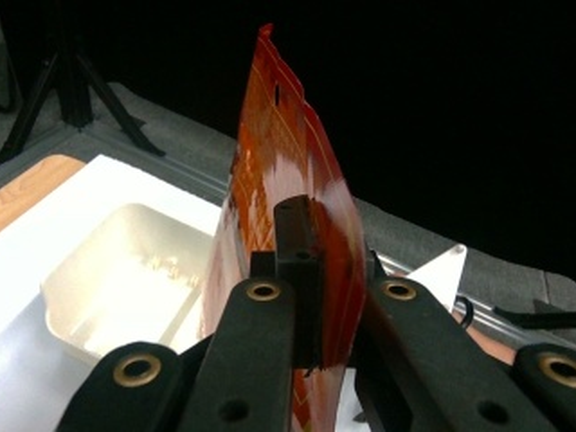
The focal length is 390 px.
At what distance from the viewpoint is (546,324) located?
50.38 inches

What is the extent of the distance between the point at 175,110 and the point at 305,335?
1565 mm

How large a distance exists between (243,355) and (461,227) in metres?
1.456

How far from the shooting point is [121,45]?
140.3 cm

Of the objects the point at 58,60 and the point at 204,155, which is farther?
the point at 204,155

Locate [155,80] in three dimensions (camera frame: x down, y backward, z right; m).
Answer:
(-0.515, -1.457, -0.502)

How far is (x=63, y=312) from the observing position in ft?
1.180

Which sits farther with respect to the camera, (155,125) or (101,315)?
(155,125)

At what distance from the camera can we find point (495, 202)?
49.94 inches

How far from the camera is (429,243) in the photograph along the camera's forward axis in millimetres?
1416

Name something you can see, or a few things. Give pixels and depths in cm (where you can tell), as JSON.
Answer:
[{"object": "tray", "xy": [125, 270], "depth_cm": 43.0}, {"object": "bag", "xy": [287, 180]}]

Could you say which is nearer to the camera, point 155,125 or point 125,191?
point 125,191

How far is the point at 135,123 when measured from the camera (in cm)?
160.8

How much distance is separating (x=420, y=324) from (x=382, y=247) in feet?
4.360

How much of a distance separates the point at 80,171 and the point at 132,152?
39.94 inches

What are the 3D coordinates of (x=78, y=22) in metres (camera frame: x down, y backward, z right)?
(-0.647, -1.268, -0.701)

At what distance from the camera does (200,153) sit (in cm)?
156.5

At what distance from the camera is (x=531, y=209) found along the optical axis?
124.3 centimetres
